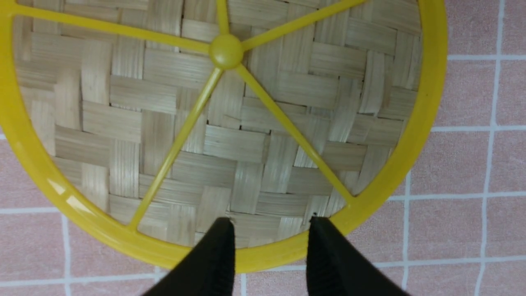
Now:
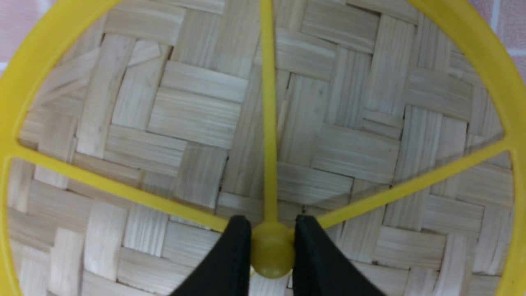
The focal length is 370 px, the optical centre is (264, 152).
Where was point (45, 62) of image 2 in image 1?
out of view
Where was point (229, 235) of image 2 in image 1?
on the gripper
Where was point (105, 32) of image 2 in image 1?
out of view
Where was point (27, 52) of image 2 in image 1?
out of view
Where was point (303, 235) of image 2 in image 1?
on the gripper
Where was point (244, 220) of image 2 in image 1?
on the gripper
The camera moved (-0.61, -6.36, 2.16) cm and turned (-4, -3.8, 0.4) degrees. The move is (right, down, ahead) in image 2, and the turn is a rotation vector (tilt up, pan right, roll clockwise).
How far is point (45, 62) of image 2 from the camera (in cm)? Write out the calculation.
Same point in image 1: out of view, so can't triangulate
Estimated depth ≈ 13.2 cm
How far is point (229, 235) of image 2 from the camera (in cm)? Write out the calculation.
Same point in image 1: it moves with the camera, so can't triangulate
Estimated depth ≈ 10.0 cm
